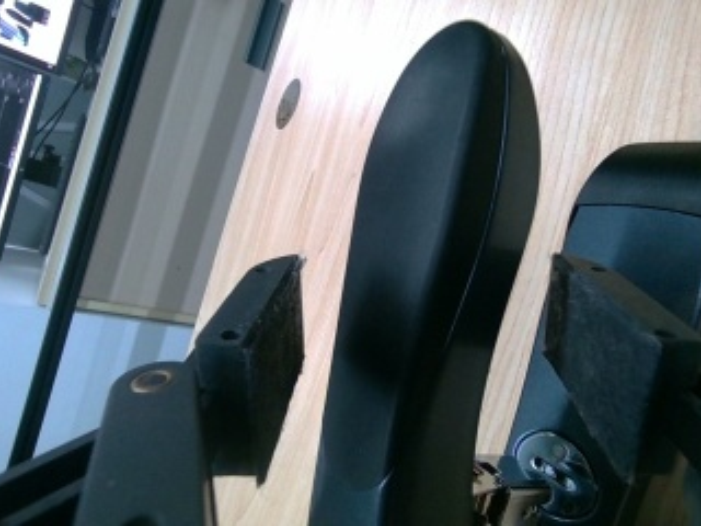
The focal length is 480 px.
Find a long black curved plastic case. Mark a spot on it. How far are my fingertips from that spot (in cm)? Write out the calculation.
Where the fingertips would meet: pixel (418, 293), depth ≈ 11.4 cm
Long black curved plastic case: pixel (450, 183), depth ≈ 8.1 cm
Forward = object depth - fingertip depth = 8.1 - 11.4 = -3.3 cm
Right of the fingertips ≈ 0.3 cm
Down from the fingertips ≈ -2.1 cm
Total distance = sqrt(forward^2 + right^2 + down^2) = sqrt((-3.3)^2 + 0.3^2 + (-2.1)^2) = 3.9 cm
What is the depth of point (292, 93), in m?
0.449
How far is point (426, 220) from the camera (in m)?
0.084
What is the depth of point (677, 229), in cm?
13.3
